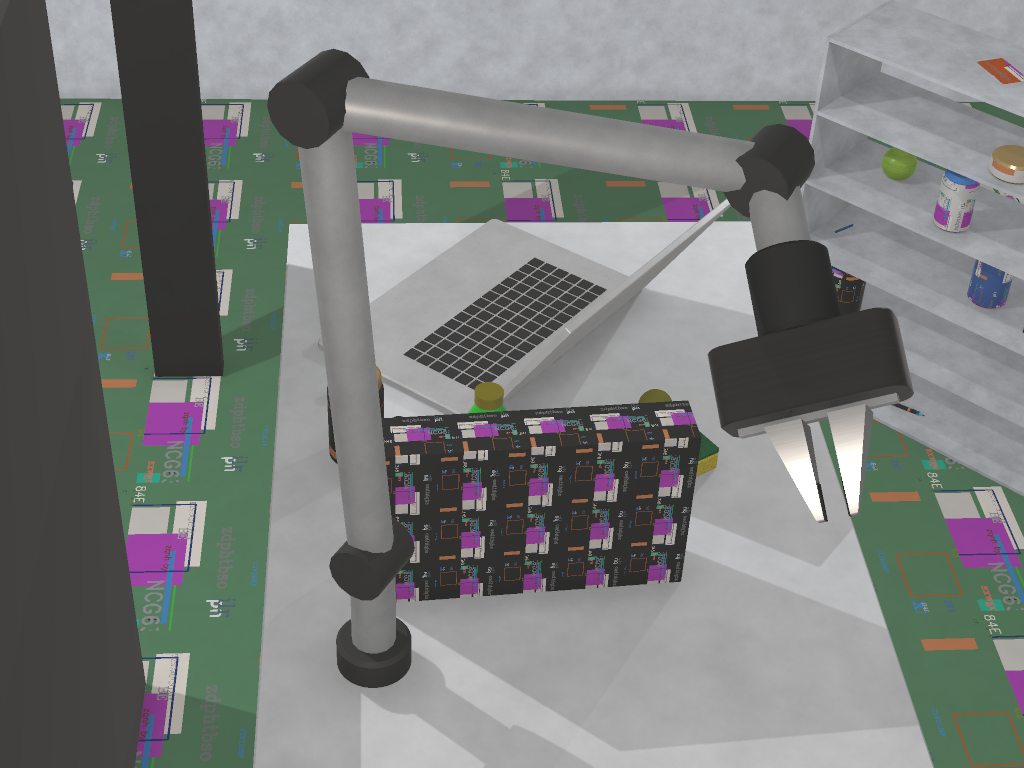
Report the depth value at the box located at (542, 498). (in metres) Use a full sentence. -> From where the picture was taken, the box located at (542, 498) is about 1.59 m away.
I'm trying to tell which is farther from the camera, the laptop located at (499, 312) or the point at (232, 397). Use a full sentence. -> When the laptop located at (499, 312) and the point at (232, 397) are compared by camera distance, the farther is the point at (232, 397).
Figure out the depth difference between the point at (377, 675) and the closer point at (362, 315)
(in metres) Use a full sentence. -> Seen from the camera, the point at (377, 675) lies further off than the point at (362, 315) by about 0.22 m.
